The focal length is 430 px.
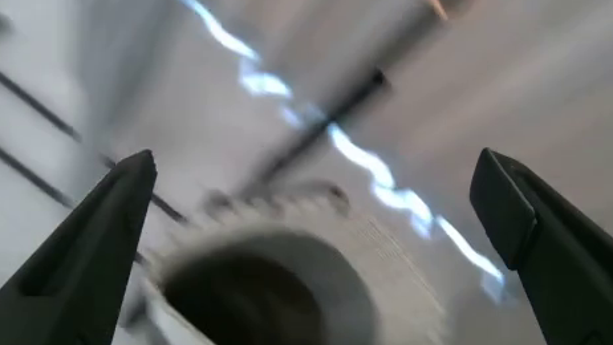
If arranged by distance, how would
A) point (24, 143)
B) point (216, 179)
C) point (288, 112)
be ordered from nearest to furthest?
point (24, 143), point (216, 179), point (288, 112)

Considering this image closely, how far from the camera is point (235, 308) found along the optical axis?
3.339 feet

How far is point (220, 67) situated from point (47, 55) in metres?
0.49

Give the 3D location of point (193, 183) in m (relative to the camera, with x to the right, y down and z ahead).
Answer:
(-0.299, 0.029, 1.108)

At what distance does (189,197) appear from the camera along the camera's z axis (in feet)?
3.56

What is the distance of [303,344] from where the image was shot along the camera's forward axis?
1.02 metres

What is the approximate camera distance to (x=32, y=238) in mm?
866

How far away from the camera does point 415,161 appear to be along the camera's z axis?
1416mm

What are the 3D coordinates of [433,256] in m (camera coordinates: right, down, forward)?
(0.430, 0.288, 1.488)

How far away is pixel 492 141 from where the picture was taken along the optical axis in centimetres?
125.0

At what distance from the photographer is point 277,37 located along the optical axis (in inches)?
50.11

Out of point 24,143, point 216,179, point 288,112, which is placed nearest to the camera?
point 24,143

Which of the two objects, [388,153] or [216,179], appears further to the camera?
[388,153]

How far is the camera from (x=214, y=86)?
4.232 ft

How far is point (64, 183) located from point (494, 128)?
1115mm

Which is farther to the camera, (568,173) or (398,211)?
(398,211)

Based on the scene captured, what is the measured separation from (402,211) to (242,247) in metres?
0.76

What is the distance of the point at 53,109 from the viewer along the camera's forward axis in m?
0.99

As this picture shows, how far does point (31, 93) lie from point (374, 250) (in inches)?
34.13

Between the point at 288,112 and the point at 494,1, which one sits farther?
the point at 288,112

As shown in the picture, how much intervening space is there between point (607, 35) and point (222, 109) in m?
0.96

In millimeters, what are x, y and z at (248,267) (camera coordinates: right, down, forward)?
(-136, 220, 989)

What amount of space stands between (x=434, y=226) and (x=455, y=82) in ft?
1.86
